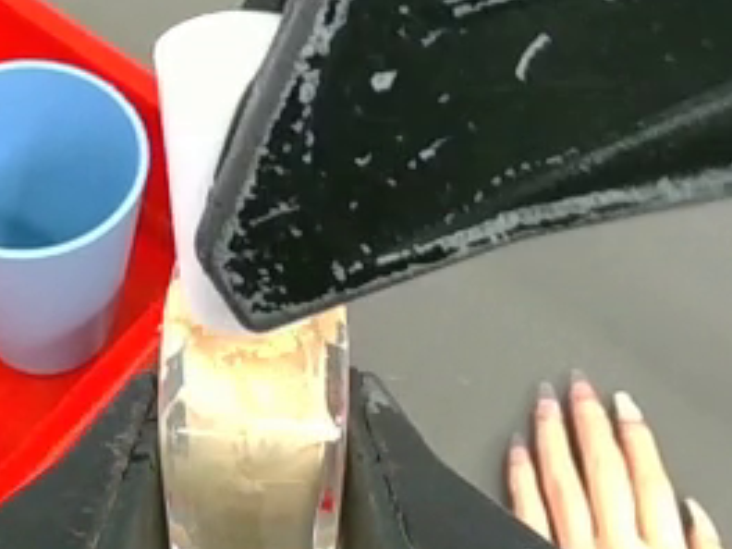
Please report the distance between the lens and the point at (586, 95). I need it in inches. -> 3.8 in.
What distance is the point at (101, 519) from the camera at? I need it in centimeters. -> Close to 9.2 cm.
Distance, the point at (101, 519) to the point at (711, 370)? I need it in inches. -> 19.3 in
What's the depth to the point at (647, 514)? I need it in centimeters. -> Close to 47.4 cm.
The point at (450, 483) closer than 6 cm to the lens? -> no
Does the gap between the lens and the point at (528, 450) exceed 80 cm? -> no
